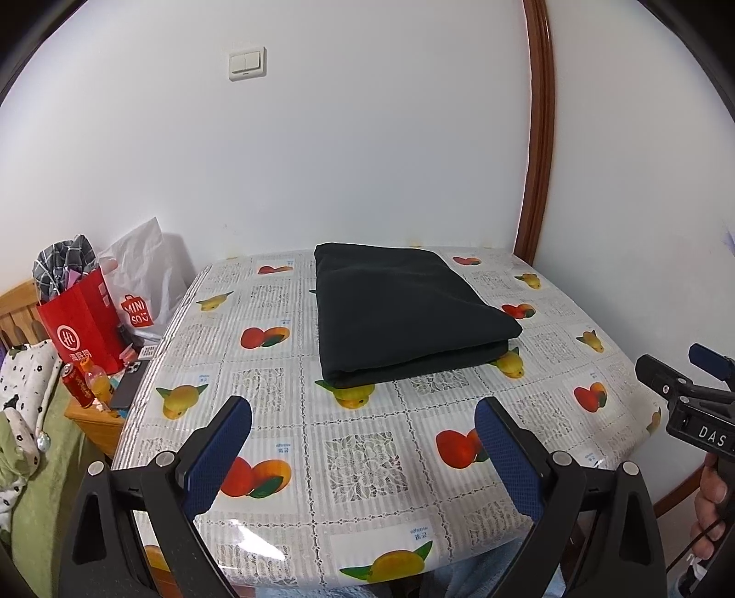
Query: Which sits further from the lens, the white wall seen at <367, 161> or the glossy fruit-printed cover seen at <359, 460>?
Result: I'd go with the white wall.
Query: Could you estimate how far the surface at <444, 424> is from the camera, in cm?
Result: That's 30.8cm.
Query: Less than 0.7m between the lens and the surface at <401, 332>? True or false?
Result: true
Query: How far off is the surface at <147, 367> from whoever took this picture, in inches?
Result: The camera is 14.0in from the surface at <147, 367>.
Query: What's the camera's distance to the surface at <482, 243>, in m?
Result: Roughly 0.796m from the viewpoint.
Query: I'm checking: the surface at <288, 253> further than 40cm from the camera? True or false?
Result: true
